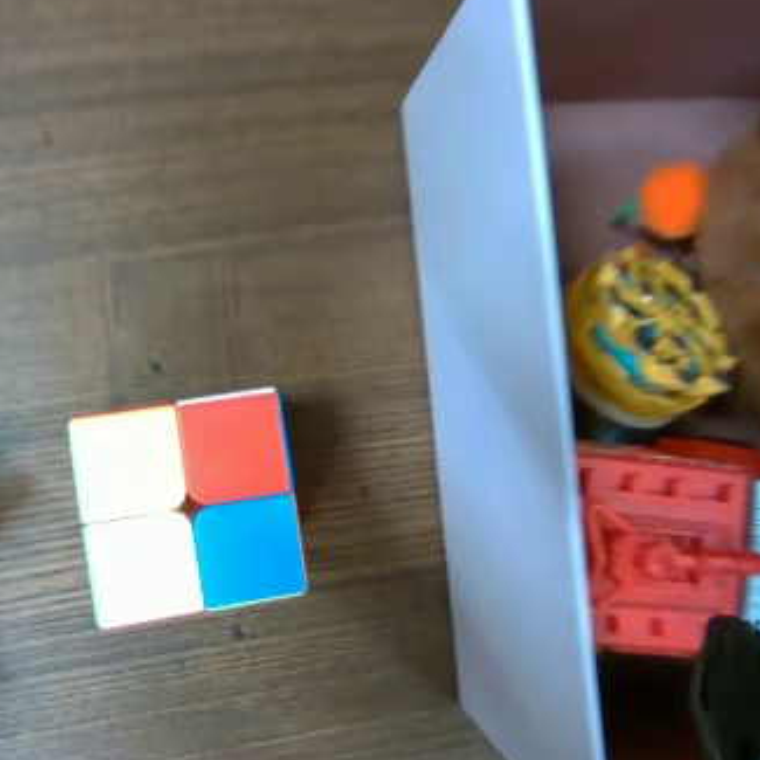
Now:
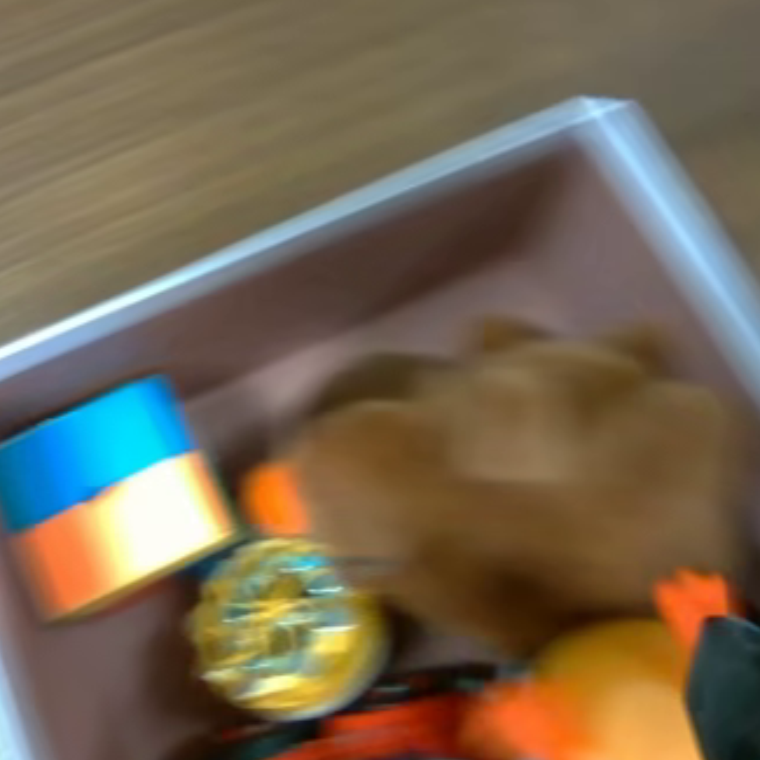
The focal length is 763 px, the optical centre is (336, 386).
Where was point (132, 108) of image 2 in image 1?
out of view
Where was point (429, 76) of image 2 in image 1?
out of view
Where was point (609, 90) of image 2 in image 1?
out of view
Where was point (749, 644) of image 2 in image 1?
on the gripper
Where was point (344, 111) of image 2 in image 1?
out of view
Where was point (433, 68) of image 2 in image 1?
out of view
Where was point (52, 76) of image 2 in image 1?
out of view
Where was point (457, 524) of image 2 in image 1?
out of view
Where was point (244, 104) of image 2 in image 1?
out of view
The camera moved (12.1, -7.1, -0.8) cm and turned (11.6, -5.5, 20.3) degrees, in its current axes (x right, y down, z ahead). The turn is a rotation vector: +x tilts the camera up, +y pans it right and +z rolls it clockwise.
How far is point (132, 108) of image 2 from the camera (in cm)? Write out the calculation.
Match in image 1: out of view, so can't triangulate
Depth ≈ 29.9 cm
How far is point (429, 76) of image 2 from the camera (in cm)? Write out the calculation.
Match in image 1: out of view, so can't triangulate
Depth ≈ 30.1 cm
